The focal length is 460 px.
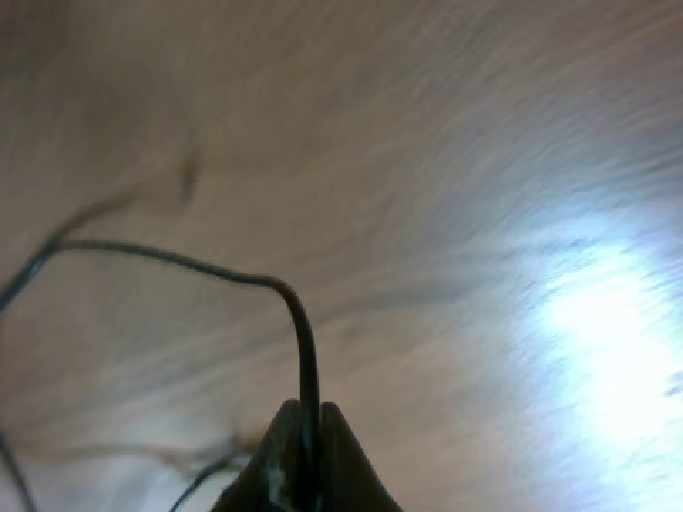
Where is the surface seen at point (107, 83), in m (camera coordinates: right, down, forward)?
(-0.081, -0.060, 0.155)

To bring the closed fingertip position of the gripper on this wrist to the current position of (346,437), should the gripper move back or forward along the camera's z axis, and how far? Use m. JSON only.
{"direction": "back", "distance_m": 0.020}

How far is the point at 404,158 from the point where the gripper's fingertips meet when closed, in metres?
0.104

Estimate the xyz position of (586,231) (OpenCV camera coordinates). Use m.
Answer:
(0.092, -0.009, 0.178)

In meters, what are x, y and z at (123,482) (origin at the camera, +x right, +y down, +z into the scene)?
(-0.111, 0.116, 0.228)

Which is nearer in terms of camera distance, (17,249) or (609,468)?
(17,249)

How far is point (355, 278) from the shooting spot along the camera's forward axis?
18.4 cm

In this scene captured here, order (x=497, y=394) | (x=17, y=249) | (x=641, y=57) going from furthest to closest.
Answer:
(x=497, y=394), (x=17, y=249), (x=641, y=57)

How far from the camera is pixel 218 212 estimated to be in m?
0.173

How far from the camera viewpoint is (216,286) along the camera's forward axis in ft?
0.608

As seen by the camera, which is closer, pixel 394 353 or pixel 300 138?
pixel 300 138

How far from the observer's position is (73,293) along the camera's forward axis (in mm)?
186

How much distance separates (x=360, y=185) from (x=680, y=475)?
0.209 m

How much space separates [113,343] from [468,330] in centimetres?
15.2

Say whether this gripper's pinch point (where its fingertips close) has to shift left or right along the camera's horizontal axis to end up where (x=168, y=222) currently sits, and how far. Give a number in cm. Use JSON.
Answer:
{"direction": "left", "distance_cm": 6.1}

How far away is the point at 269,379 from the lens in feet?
0.667

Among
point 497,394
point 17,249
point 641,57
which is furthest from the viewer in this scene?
point 497,394

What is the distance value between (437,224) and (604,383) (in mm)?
106

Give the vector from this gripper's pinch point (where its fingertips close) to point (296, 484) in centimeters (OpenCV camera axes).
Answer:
(-0.1, -0.3, -3.1)

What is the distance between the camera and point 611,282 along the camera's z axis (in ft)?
0.611

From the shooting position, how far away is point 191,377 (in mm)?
203

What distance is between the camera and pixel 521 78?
0.515 feet

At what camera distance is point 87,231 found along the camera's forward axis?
17.5 centimetres

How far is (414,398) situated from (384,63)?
5.51 inches

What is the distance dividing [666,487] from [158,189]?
27.0 cm

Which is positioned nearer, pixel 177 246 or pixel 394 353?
pixel 177 246

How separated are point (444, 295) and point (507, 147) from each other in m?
0.061
